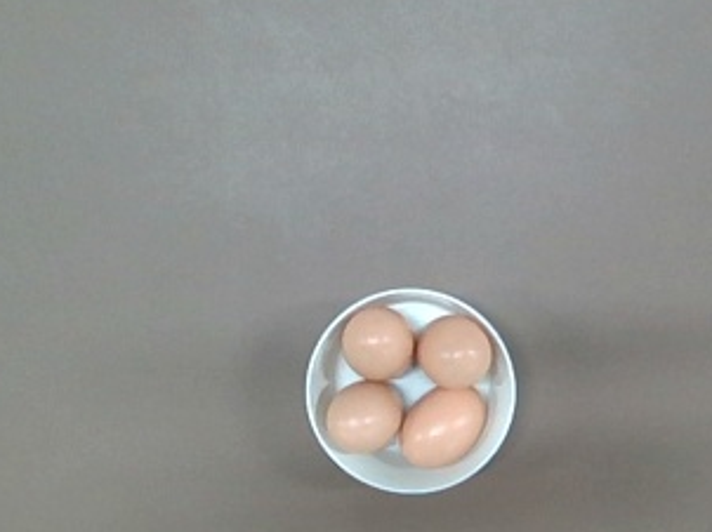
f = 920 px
Does the egg at column 444, row 424 stretch wider than 4 inches? Return a boolean.
False
How wide is the white bowl at column 385, row 471 where the fingers would close on it?
It's about 4.7 inches across.
